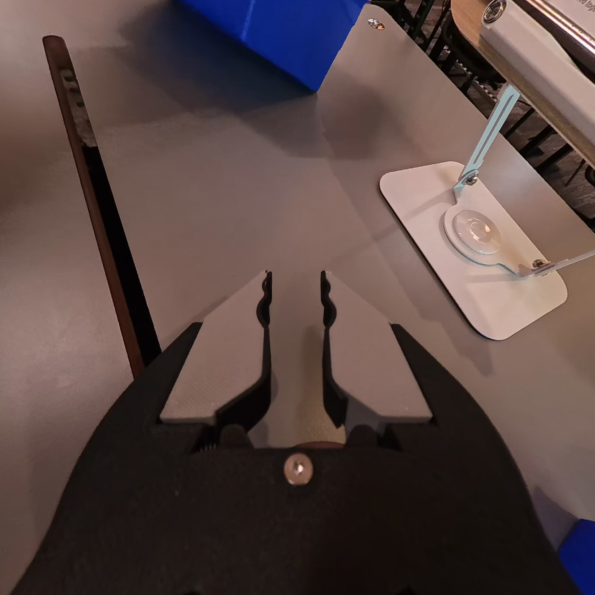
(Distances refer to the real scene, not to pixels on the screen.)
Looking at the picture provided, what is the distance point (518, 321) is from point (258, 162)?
0.325 metres

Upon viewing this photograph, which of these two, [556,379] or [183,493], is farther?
[556,379]

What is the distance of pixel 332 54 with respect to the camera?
0.959ft

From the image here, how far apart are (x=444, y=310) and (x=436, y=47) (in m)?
2.950

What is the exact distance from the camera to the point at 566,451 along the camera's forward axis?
22.0cm

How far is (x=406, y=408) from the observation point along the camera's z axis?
6.5cm

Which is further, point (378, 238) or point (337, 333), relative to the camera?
point (378, 238)

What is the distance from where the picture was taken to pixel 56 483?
14.2 cm

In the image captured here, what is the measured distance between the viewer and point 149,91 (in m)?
0.281

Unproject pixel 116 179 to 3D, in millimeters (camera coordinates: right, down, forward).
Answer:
(-165, -107, 227)

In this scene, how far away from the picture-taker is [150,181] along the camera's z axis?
235 millimetres

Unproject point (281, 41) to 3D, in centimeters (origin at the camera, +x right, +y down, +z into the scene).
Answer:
(-1.5, -24.0, 23.4)

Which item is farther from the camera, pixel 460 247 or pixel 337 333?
pixel 460 247

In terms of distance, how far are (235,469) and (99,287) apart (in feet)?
0.654

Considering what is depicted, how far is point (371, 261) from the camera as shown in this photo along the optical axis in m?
0.256

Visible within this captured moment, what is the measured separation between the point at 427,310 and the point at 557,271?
21.3 centimetres

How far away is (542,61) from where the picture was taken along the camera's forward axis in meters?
0.151

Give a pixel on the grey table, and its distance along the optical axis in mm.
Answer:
(209, 193), 244 mm
